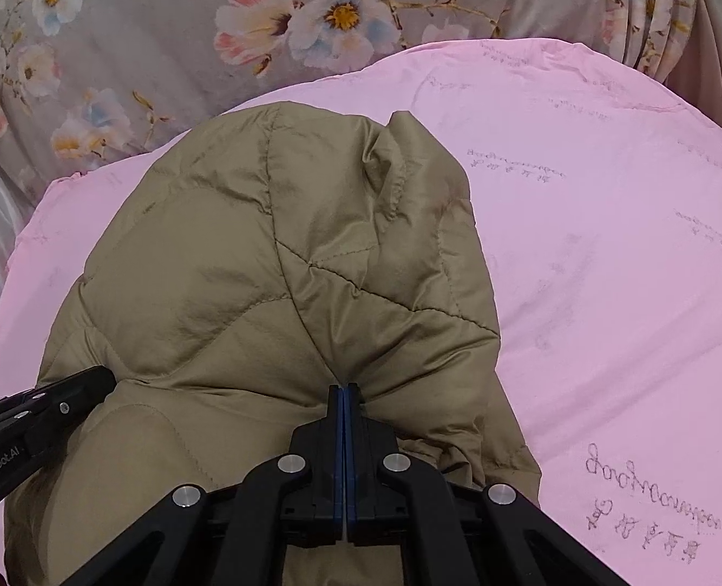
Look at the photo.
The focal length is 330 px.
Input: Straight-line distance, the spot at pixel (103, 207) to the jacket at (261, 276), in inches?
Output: 24.4
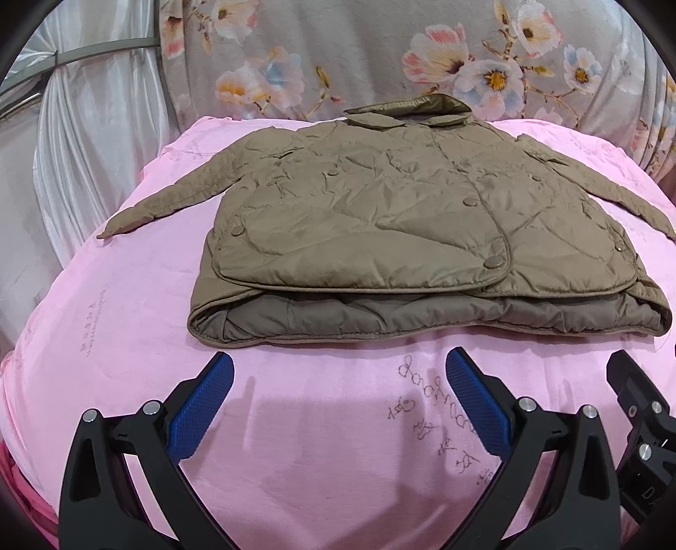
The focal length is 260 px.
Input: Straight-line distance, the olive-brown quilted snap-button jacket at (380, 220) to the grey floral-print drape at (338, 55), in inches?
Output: 22.9
